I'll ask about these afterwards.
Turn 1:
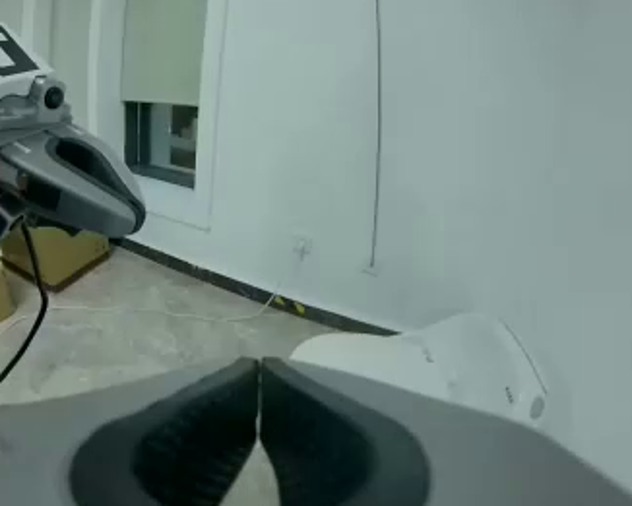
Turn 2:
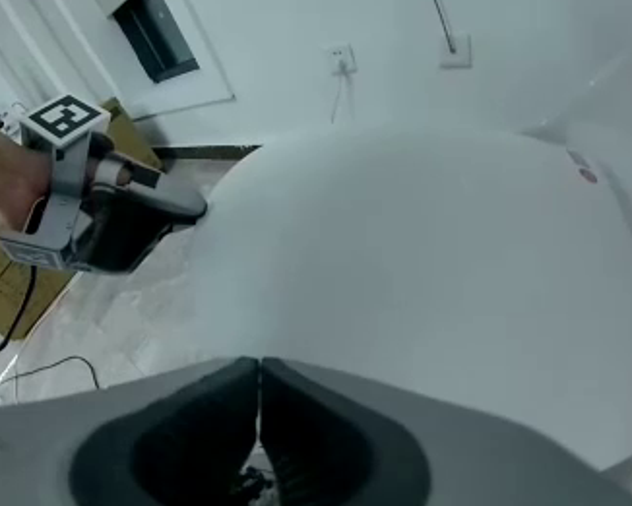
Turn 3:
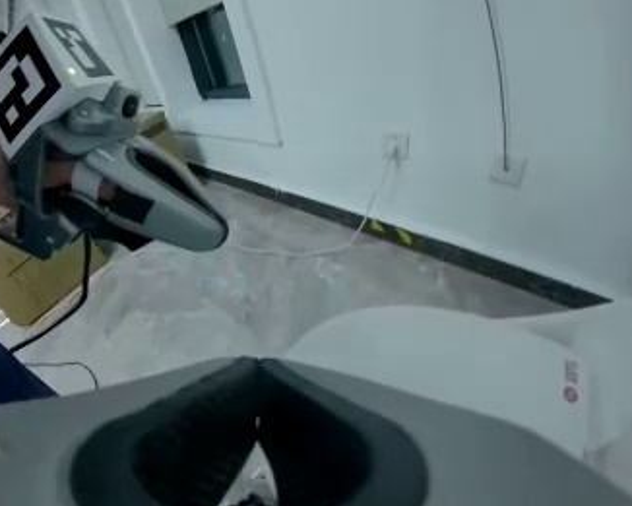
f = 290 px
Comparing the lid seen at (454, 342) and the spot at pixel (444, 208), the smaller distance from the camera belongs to the lid seen at (454, 342).
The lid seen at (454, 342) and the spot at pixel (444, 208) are 2.1 ft apart.
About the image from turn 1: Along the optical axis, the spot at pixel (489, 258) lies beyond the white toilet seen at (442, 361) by 1.5 ft.
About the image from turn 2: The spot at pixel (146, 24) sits 4.3 ft from the camera.
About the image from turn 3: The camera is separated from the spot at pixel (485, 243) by 3.1 ft.
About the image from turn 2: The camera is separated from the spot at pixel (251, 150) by 4.4 ft.
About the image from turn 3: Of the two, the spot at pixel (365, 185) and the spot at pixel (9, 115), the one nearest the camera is the spot at pixel (9, 115).
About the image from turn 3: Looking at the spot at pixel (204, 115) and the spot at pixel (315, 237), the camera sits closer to the spot at pixel (315, 237).
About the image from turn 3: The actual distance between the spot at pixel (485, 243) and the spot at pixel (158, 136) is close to 5.1 ft.
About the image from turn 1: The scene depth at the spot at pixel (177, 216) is 5.1 ft.
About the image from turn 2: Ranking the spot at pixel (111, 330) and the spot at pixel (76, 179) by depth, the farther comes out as the spot at pixel (111, 330).
